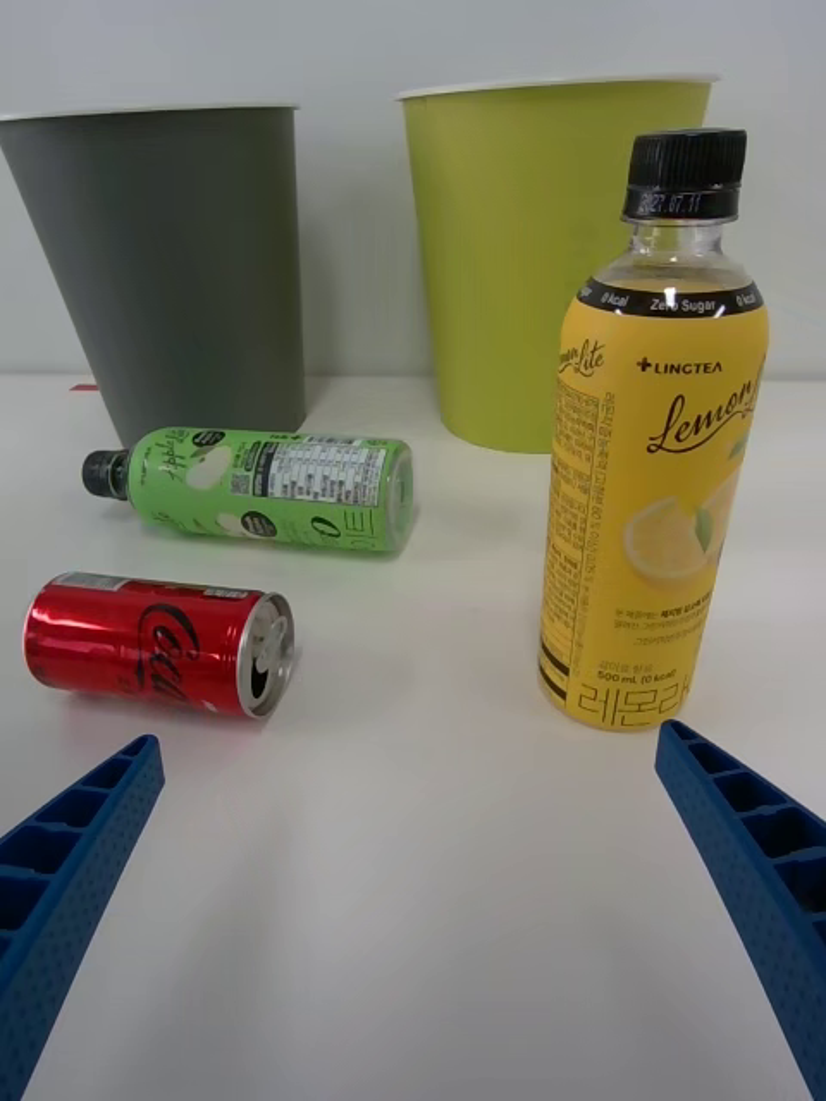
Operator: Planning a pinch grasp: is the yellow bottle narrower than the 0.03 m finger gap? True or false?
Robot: false
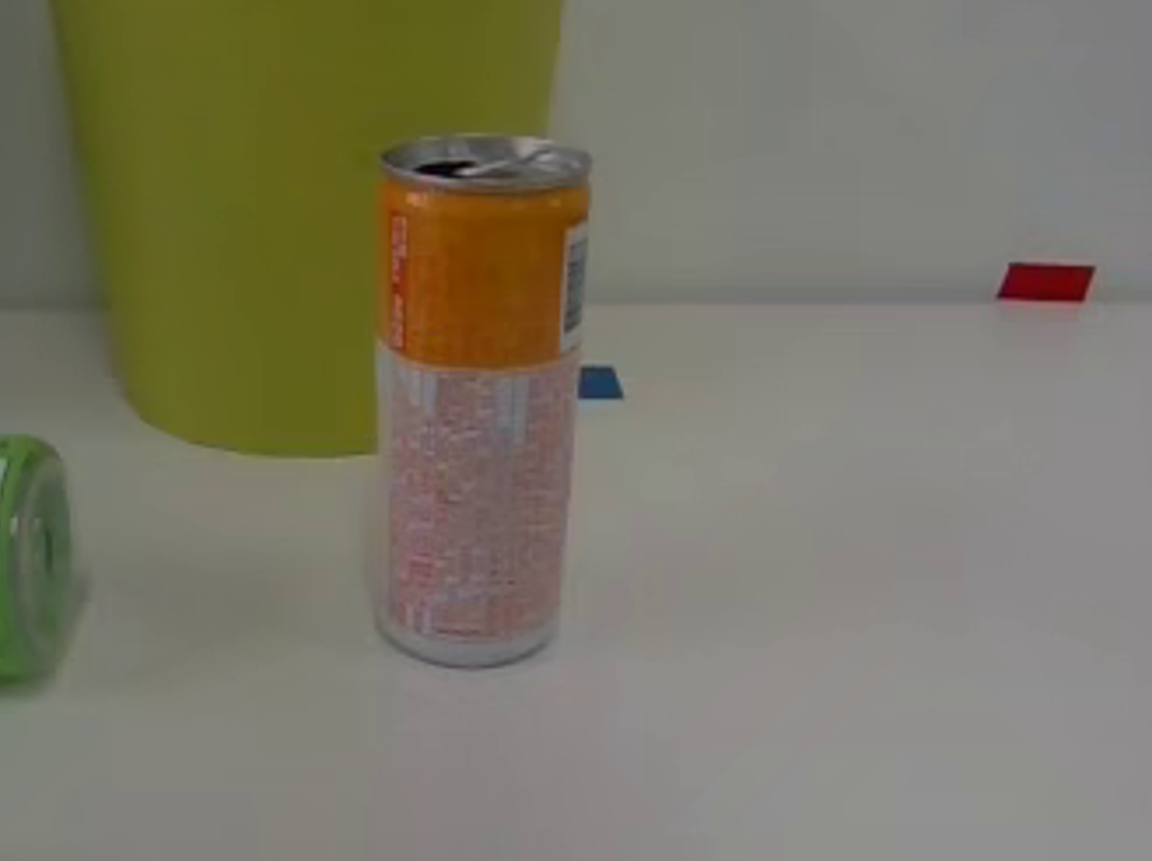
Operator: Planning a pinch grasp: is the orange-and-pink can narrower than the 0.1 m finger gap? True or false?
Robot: true
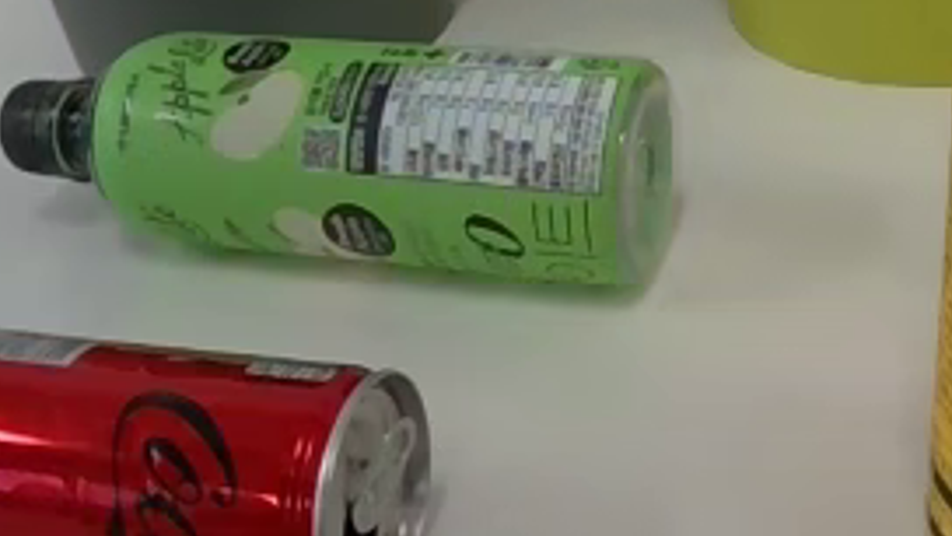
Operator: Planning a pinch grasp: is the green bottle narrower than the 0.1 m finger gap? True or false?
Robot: true
